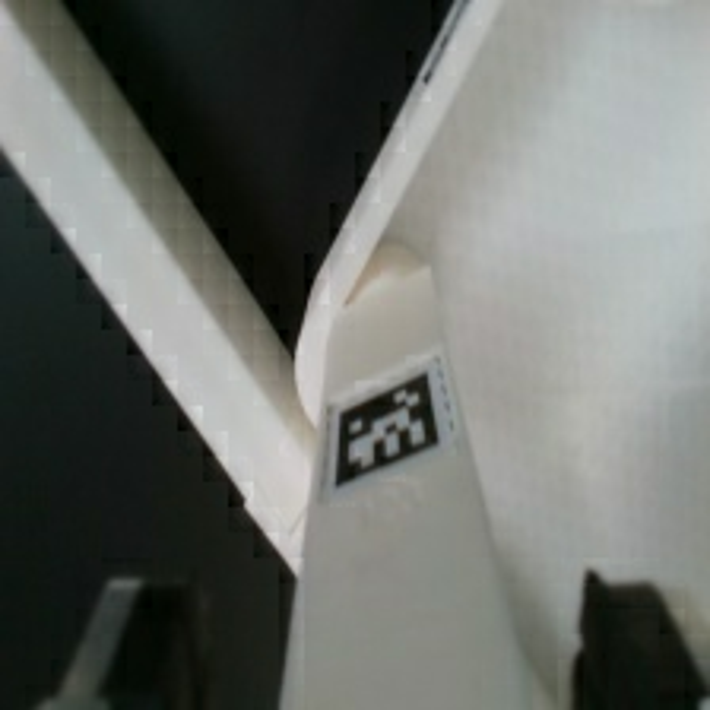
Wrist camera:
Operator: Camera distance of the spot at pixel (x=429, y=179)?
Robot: 16.8 cm
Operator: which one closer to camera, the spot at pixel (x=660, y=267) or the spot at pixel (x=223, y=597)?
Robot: the spot at pixel (x=660, y=267)
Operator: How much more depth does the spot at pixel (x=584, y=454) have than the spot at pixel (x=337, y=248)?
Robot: 3.1 cm
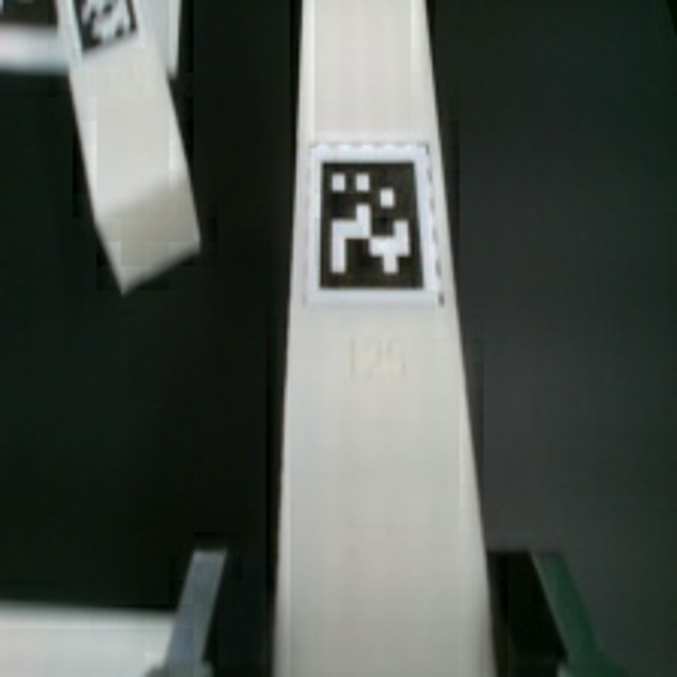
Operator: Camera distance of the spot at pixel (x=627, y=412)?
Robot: 19.5 cm
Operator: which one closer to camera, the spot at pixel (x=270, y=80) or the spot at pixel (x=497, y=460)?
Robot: the spot at pixel (x=497, y=460)
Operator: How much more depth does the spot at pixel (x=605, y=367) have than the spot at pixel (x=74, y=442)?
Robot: 3.4 cm
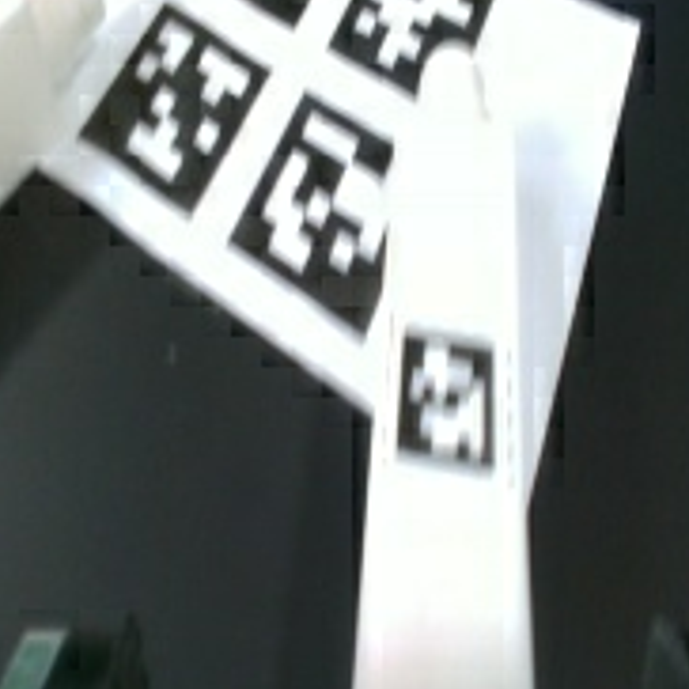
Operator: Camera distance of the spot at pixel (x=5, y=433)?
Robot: 16.2 cm
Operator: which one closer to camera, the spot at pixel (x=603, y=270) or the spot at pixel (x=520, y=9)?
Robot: the spot at pixel (x=603, y=270)
